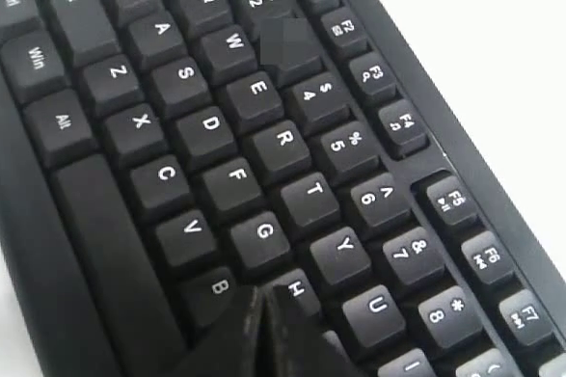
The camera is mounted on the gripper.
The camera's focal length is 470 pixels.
Q: Calculate the gripper-frame translation, excluding approach, that aligns the gripper with the keyboard @ column 178, row 153. Round it.
A: Left by 2 cm, then up by 4 cm.
Q: Give the along-axis distance from the fingertip plane to the keyboard @ column 178, row 153. Round it.
A: 4 cm.
